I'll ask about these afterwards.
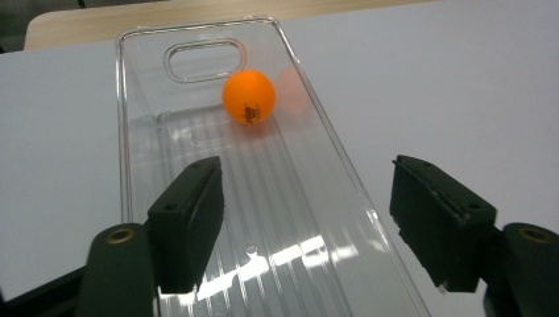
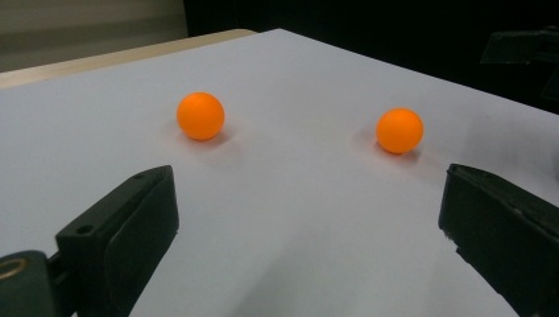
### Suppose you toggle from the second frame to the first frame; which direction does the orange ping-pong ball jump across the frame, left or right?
left

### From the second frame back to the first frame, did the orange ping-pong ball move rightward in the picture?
no

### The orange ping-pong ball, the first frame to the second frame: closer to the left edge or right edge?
right edge

